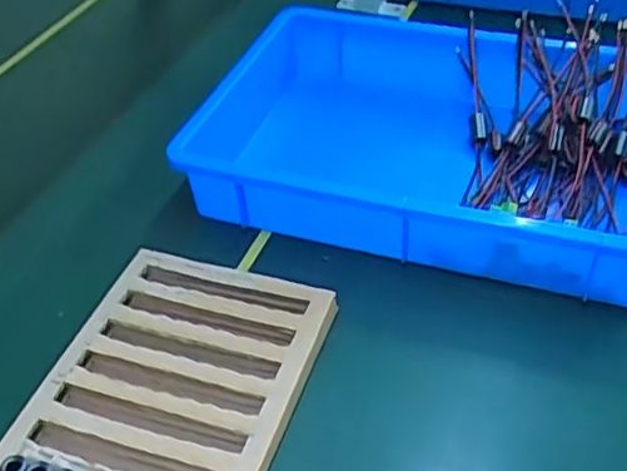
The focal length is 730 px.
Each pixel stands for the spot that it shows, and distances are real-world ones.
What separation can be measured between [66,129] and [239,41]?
0.844 ft

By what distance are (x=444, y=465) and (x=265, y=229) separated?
0.259 m

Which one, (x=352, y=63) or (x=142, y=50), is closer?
(x=352, y=63)

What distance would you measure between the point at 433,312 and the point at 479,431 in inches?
4.45

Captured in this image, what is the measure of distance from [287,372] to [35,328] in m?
0.316

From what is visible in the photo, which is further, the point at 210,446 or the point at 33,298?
the point at 33,298

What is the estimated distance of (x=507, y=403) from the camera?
0.511 m

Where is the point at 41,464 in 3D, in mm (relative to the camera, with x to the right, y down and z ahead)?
(-175, 147, 465)

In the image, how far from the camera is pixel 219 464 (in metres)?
0.466

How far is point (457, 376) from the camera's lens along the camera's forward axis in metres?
0.530

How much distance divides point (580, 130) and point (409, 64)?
0.593 feet

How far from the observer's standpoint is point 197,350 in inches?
21.16

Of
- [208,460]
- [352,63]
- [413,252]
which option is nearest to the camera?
[208,460]

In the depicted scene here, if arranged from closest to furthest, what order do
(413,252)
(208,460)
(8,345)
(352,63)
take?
(208,460), (413,252), (8,345), (352,63)

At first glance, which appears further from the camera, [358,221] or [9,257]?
[9,257]

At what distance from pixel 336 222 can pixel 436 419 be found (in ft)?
0.595

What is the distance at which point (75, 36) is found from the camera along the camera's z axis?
88.5 cm

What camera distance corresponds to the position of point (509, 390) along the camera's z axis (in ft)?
1.704

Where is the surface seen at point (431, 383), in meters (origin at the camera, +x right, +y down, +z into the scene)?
(0.086, 0.108, 0.525)

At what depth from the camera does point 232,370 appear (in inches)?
20.63

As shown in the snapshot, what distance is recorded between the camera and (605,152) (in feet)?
2.219

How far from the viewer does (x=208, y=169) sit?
0.599m

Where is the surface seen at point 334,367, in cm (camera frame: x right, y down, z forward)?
(1.6, 9.7, 52.9)
